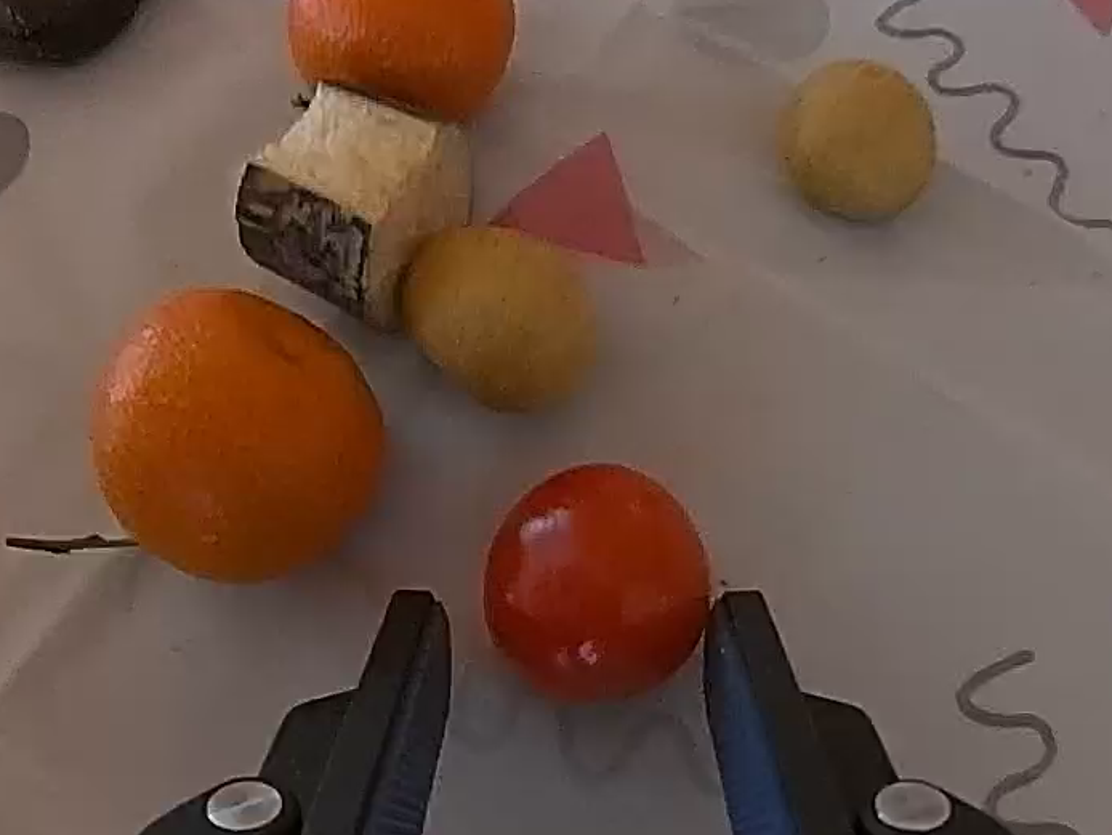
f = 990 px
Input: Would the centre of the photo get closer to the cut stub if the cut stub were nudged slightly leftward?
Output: no
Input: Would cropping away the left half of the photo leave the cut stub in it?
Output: no
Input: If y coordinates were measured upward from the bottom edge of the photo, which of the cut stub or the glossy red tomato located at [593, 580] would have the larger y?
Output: the cut stub
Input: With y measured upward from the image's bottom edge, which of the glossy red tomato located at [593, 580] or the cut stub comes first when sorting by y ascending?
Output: the glossy red tomato
